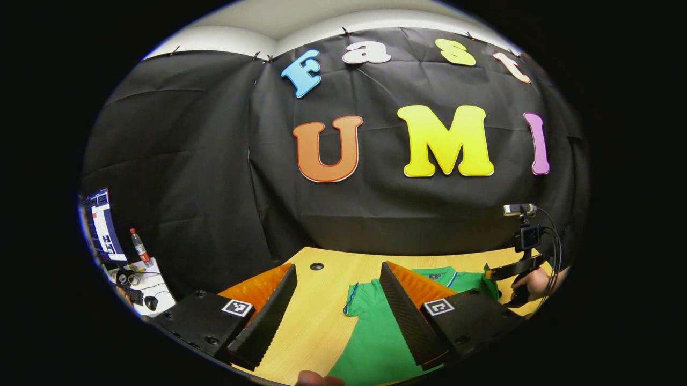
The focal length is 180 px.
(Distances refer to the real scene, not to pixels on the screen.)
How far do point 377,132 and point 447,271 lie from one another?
0.616 meters

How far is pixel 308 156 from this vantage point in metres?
0.704

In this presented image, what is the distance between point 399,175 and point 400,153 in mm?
91

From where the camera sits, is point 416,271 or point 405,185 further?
point 405,185

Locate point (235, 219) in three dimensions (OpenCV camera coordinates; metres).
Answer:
(-0.479, 0.122, 0.661)

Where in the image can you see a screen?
[102,225]

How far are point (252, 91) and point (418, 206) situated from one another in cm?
108.1

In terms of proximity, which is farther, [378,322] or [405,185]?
[405,185]

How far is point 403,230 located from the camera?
23.77 inches

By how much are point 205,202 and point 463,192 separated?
1006 millimetres

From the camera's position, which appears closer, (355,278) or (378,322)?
(378,322)

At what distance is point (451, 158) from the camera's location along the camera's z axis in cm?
49.9

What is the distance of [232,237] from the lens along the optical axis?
640 mm

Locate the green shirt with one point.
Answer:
(375,332)

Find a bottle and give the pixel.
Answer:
(140,247)

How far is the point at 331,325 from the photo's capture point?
0.283 meters

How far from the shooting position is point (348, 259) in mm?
623

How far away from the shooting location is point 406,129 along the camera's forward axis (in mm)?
553

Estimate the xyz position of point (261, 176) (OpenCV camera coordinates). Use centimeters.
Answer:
(-38.3, -10.3, 74.3)

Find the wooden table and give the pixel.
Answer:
[316,316]

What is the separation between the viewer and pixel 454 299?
0.063 m
